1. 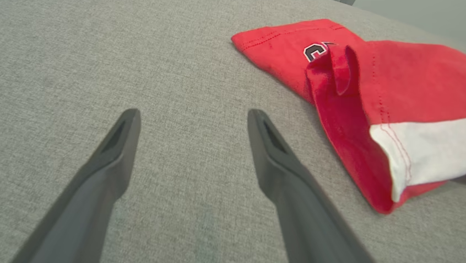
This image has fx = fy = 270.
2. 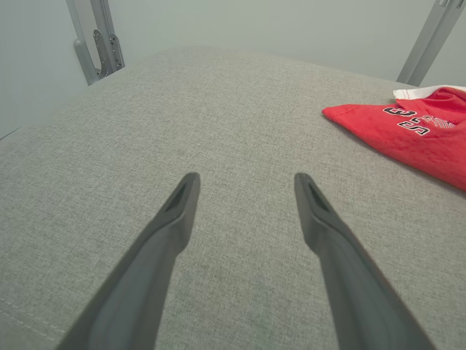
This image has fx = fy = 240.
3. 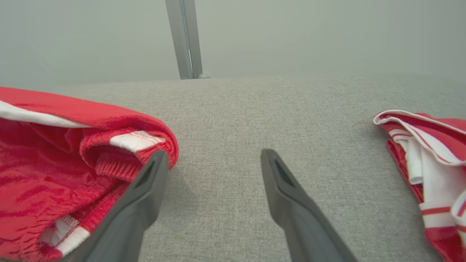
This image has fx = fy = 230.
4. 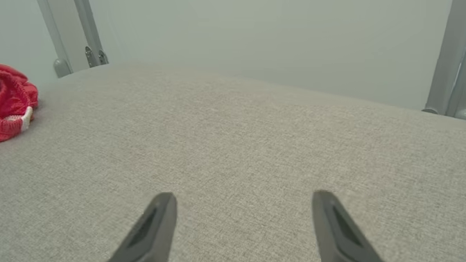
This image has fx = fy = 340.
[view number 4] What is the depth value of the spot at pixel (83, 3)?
109.1 cm
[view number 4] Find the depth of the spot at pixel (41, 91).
50.9 cm
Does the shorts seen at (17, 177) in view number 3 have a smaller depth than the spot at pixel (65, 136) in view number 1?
nope
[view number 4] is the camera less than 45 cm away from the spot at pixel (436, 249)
yep
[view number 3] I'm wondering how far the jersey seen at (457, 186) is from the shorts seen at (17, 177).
32.5 cm
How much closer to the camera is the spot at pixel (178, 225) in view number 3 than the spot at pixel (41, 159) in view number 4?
16.2 cm
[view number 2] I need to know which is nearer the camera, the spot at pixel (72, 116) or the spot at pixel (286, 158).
the spot at pixel (286, 158)
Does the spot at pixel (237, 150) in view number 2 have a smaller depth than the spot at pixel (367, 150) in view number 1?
nope
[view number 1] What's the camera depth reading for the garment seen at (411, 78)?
19.8 cm
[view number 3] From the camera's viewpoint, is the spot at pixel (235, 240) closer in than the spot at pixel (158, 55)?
yep
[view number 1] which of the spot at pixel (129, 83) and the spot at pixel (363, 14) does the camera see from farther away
the spot at pixel (363, 14)
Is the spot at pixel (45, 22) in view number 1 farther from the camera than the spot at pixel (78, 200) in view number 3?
yep
